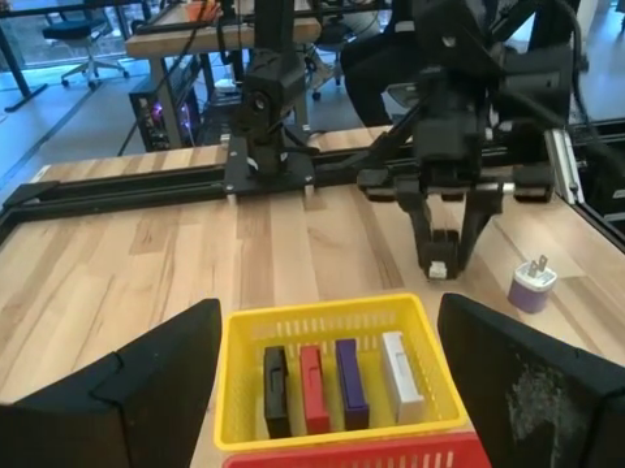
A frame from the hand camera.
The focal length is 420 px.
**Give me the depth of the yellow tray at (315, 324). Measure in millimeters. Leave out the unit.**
343

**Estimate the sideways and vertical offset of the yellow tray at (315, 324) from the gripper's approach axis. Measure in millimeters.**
right by 4 / down by 128

